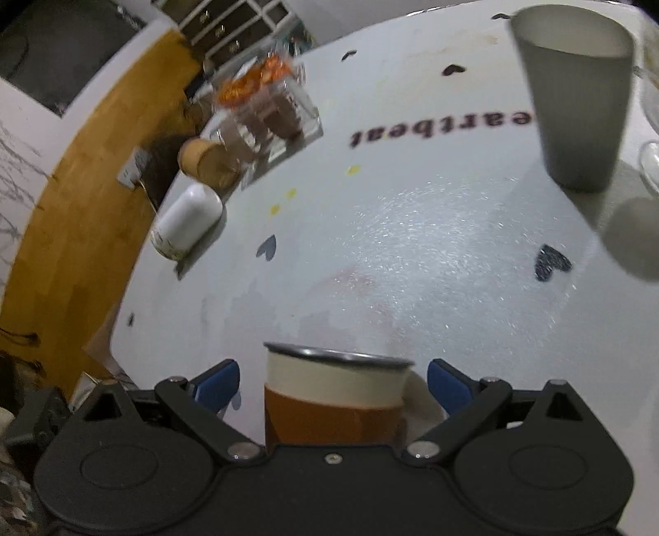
Point (547, 316) and point (484, 135): which one is nearer to the camera? point (547, 316)
Camera distance of point (127, 340), in centimeters? Just the number. 44.4
Point (536, 102) and point (466, 55): which of them is farther from the lens? point (466, 55)
